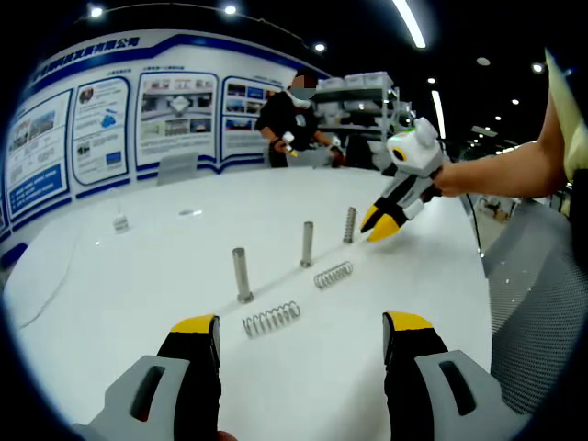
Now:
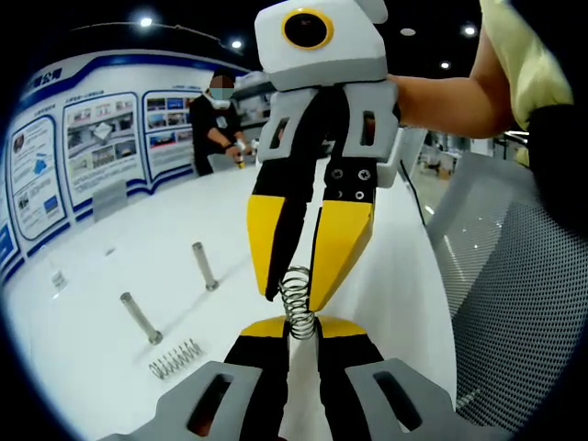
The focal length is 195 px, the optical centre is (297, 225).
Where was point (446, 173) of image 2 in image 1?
[503, 216]
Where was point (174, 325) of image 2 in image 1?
[265, 290]
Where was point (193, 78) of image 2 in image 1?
[274, 72]
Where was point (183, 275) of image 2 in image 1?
[274, 249]
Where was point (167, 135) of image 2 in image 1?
[244, 121]
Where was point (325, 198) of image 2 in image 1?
moved
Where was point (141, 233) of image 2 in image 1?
[221, 204]
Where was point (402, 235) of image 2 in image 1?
[463, 260]
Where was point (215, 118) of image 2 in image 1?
[294, 116]
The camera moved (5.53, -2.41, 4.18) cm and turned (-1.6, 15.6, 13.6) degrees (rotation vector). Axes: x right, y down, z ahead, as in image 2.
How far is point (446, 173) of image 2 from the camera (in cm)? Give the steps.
In image 1: (503, 216)
Lens distortion: too large to triangulate
Depth ≈ 321.6 cm
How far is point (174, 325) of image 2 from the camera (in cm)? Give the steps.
In image 1: (265, 290)
Lens distortion: too large to triangulate
Depth ≈ 15.0 cm
